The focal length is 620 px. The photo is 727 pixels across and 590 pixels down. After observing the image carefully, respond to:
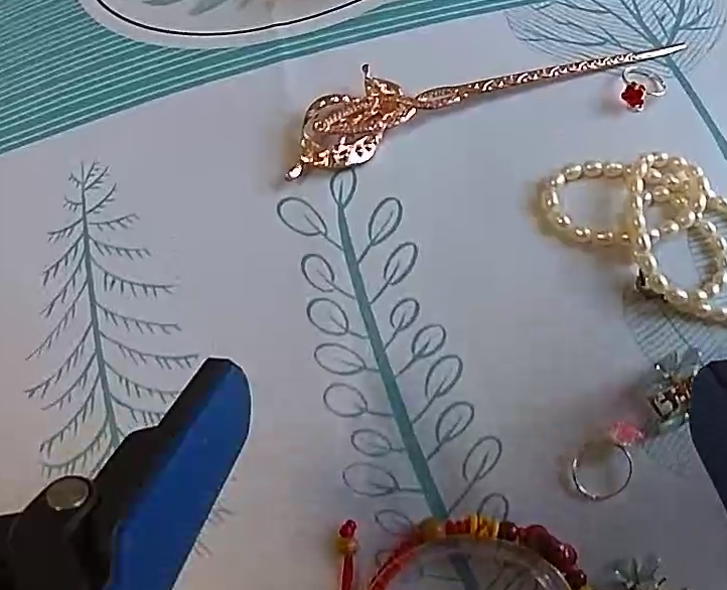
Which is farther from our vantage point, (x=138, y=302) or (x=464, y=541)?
(x=138, y=302)

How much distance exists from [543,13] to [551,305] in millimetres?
113

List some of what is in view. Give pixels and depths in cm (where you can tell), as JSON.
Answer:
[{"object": "pearl necklace", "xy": [669, 227]}, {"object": "gold hairpin", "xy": [354, 124], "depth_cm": 19.1}, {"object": "charm ring", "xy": [608, 463]}, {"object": "red-stone ring", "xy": [635, 93]}]

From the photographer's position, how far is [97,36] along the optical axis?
0.225 meters

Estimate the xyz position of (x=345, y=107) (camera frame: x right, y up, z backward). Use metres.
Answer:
(-0.006, 0.059, -0.192)

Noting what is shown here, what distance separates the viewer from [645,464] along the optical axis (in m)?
0.156

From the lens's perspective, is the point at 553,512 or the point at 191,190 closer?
the point at 553,512

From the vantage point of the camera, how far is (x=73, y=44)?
0.225 m

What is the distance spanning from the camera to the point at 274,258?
0.186 meters

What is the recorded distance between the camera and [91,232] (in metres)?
0.196

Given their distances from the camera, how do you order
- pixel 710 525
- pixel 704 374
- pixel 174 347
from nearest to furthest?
pixel 704 374 < pixel 710 525 < pixel 174 347

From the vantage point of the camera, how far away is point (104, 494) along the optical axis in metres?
0.082

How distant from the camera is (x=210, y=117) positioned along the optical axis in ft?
0.671

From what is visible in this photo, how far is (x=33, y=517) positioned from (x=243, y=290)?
11.3 centimetres

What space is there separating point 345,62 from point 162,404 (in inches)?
5.07

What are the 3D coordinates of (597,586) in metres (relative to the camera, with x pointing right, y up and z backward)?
(0.060, -0.082, -0.147)

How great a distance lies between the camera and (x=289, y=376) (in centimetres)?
17.5

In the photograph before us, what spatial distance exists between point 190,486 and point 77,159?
0.154 metres
